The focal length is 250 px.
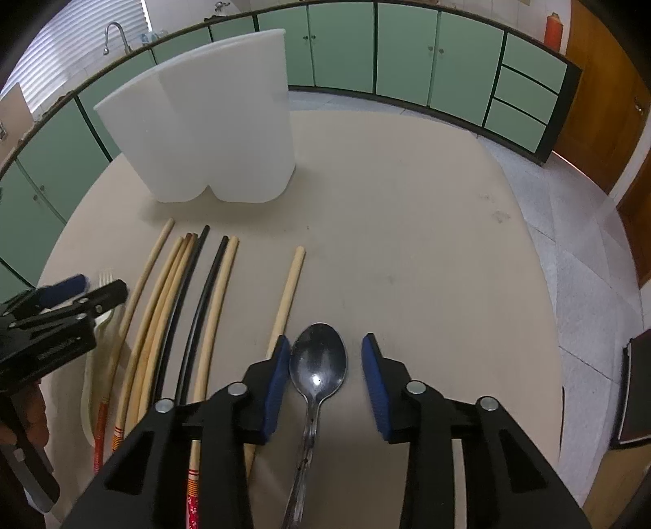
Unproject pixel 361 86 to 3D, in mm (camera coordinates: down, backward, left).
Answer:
(-1290, -1314, -239)

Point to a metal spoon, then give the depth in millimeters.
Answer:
(317, 366), 113 millimeters

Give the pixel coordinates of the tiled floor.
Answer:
(590, 244)

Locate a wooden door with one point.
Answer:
[602, 101]

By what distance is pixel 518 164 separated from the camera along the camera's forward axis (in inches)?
39.74

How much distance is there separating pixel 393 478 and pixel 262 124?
0.667ft

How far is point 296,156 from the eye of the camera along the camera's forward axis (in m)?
0.207

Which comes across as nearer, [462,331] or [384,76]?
[462,331]

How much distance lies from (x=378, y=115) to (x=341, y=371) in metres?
0.276

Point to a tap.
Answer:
[124, 39]

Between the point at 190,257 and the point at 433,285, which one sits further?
the point at 190,257

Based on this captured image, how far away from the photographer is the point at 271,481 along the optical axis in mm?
90

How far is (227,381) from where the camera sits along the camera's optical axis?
117 millimetres

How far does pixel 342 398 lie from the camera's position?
111 millimetres

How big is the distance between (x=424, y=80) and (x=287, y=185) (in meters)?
1.540

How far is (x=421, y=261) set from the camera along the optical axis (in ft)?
0.476

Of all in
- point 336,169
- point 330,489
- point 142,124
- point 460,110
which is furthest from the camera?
point 460,110

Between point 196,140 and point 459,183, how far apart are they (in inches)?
8.08

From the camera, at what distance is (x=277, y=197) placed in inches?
7.13

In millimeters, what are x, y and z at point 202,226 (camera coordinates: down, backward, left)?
(-39, -173, 95)

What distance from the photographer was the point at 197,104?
10.2 centimetres
